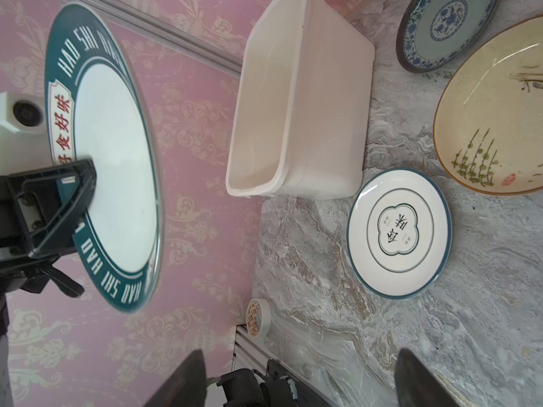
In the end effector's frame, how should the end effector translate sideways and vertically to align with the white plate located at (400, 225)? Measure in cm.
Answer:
15.4 to the right, 12.5 down
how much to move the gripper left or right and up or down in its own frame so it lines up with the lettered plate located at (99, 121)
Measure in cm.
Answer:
13.9 to the left, 5.0 up
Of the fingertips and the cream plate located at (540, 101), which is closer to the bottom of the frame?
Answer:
the fingertips
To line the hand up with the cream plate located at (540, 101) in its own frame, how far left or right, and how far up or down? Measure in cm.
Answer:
25.8 to the right, 4.7 up
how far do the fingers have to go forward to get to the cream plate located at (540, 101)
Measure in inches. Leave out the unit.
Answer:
10.0
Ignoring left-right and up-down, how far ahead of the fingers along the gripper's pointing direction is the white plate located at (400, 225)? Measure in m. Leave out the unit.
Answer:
0.304
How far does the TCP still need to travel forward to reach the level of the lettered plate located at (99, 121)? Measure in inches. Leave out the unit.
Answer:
5.3
